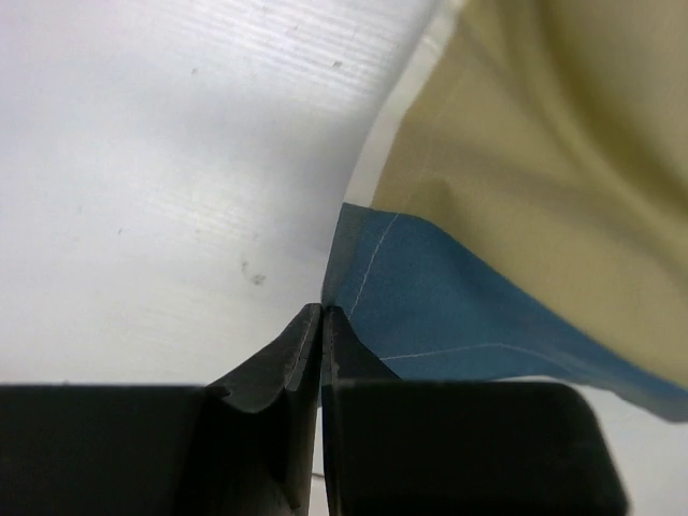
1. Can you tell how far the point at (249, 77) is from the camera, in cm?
21.7
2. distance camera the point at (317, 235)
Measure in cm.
24.7
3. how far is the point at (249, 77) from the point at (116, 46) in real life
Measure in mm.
69
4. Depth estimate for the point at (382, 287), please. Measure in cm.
25.2
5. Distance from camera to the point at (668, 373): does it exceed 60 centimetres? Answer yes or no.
no
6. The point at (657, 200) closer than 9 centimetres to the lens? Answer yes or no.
no
